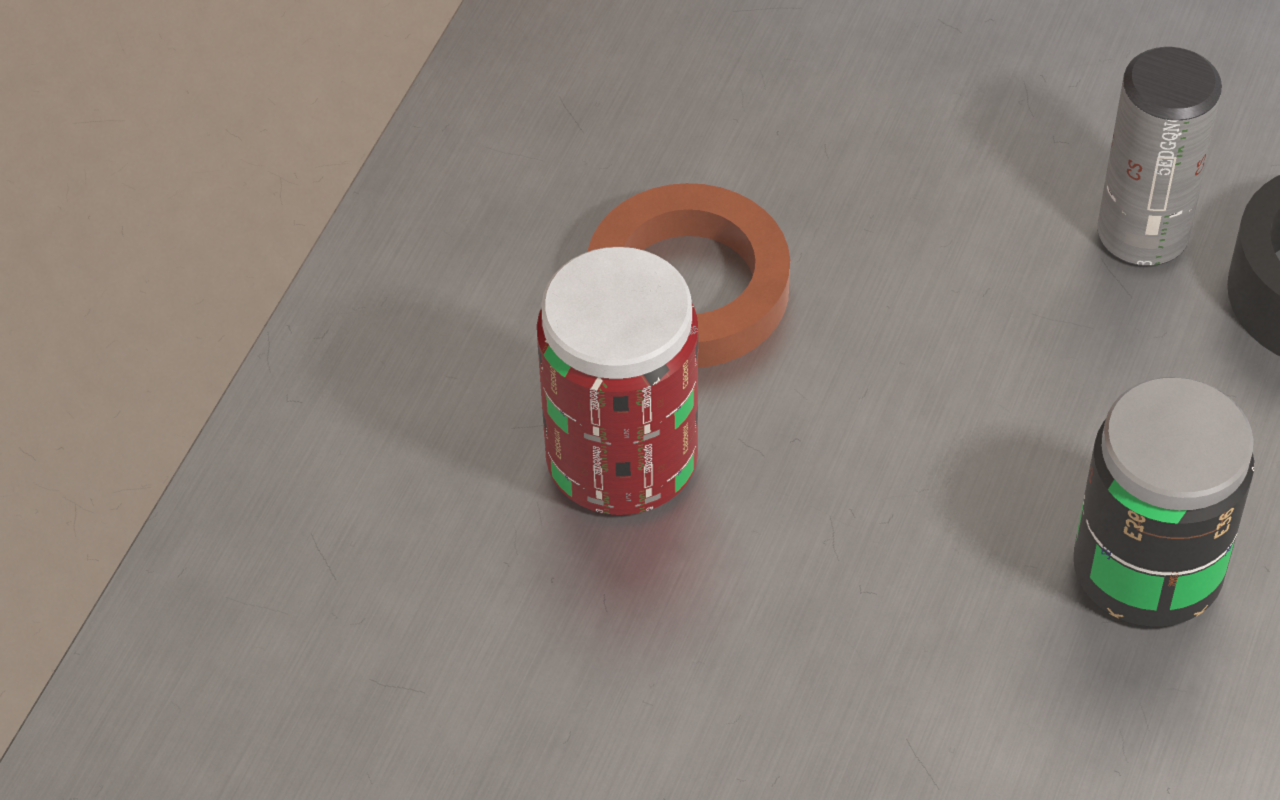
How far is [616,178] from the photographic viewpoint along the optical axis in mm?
1710

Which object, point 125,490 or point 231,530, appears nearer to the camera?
point 231,530

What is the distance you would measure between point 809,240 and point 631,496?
0.722 feet

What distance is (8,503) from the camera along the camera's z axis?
2.346 m

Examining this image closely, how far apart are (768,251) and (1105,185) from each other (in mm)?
194

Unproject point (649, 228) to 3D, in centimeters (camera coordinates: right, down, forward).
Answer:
(0.5, -9.8, 166.7)

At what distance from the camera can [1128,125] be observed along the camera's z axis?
5.191 feet

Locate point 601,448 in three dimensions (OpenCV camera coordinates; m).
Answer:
(-0.020, 0.025, 1.514)

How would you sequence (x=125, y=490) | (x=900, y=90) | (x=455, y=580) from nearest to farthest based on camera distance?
(x=455, y=580) → (x=900, y=90) → (x=125, y=490)

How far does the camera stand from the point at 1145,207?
1620 mm

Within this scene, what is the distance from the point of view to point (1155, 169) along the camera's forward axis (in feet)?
5.226

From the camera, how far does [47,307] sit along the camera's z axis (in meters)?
2.464

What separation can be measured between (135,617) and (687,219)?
39.1 centimetres

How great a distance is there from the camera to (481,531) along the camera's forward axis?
1.565 meters

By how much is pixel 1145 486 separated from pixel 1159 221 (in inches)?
9.79

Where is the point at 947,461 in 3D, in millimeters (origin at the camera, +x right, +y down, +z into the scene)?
(168, 34, 1588)

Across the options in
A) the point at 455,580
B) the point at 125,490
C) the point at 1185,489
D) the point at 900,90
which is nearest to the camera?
the point at 1185,489

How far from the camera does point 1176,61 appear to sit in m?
1.578

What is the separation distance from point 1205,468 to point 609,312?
1.011ft

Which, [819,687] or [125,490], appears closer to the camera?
[819,687]

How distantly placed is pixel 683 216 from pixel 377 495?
24.7 cm

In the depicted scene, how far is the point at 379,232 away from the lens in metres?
1.689
